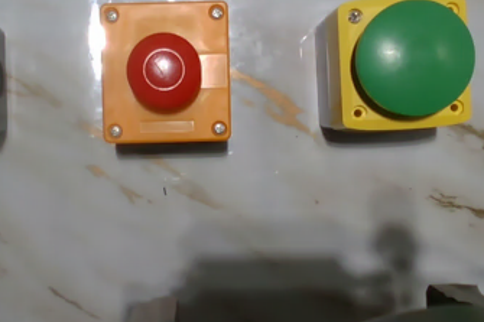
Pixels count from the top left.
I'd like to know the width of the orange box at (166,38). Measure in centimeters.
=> 7.0 cm or so.
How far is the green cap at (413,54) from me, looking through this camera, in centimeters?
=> I'd say 34.0 cm.
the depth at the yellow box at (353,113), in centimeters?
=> About 36.4 cm from the camera.
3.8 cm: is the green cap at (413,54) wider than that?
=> yes
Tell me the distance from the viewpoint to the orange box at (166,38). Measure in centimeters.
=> Close to 34.2 cm.
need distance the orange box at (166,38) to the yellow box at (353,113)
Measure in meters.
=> About 0.112 m.
